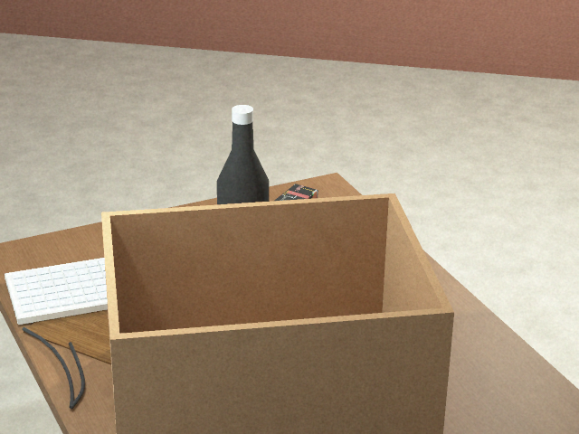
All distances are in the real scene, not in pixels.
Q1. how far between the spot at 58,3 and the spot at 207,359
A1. ~3.22m

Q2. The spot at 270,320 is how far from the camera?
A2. ~1.81m

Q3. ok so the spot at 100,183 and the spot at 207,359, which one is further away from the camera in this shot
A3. the spot at 100,183

